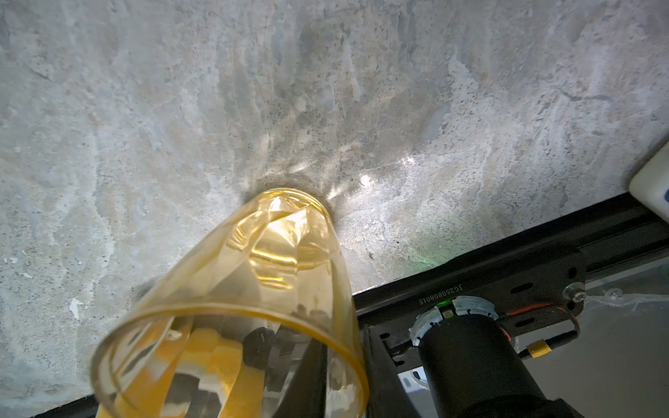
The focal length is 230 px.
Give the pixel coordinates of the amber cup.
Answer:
[253,283]

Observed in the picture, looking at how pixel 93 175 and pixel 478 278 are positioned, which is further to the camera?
pixel 478 278

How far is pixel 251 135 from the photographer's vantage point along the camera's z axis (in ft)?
0.416

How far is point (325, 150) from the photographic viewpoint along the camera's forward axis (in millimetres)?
132

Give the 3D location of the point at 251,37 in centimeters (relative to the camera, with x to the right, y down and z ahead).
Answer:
(-4.2, -7.2, 10.8)

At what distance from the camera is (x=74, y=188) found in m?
0.136

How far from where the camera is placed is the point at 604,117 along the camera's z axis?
0.129 meters

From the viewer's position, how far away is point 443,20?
0.353 feet

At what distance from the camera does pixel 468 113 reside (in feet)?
0.413

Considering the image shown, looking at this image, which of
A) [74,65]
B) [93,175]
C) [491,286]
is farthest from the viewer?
[491,286]

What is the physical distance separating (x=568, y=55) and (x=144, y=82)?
20.8cm

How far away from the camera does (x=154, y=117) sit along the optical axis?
0.396 feet

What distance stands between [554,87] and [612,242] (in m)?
0.125

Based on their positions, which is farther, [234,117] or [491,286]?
[491,286]

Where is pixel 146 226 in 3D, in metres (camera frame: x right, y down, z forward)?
(-0.125, 0.013, 0.148)

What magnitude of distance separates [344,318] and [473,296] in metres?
0.124

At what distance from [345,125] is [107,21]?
11.3 cm

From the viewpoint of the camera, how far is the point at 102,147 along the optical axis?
0.414ft
